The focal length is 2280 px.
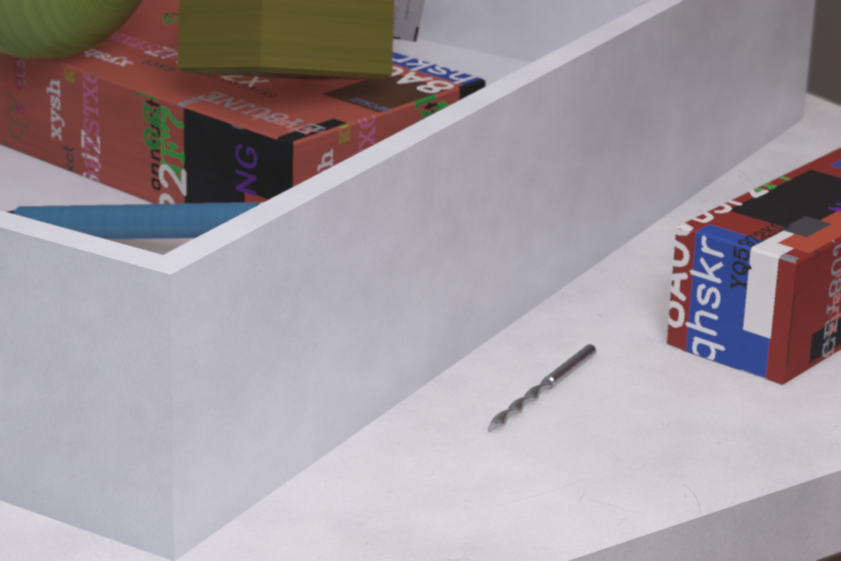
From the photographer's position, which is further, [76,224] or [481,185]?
[76,224]

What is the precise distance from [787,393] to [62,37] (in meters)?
0.266

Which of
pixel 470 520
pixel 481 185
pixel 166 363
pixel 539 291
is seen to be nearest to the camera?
pixel 166 363

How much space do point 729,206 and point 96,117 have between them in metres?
0.221

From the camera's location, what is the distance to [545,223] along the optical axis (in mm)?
688

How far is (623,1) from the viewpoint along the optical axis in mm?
882

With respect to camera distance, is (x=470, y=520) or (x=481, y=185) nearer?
(x=470, y=520)

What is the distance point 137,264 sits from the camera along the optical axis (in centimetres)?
52.5

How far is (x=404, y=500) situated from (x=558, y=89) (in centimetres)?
15.3

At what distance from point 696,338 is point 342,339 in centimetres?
12.1

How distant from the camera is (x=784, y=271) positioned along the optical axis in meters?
0.638

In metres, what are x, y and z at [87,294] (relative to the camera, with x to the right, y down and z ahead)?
(-0.078, 0.003, 0.535)

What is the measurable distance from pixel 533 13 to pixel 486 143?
0.271 meters

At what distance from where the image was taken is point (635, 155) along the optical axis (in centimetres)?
73.6

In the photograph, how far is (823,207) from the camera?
2.211 feet

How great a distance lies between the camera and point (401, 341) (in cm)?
62.5

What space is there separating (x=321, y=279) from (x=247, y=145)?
0.147 meters

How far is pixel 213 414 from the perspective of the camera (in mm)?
549

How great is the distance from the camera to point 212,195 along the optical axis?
73.5 centimetres

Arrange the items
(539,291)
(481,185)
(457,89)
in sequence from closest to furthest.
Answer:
(481,185) < (539,291) < (457,89)

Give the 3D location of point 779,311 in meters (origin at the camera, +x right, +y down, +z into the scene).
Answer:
(0.101, 0.009, 0.643)

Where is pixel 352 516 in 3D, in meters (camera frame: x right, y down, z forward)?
(-0.017, 0.059, 0.572)

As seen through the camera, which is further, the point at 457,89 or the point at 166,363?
the point at 457,89
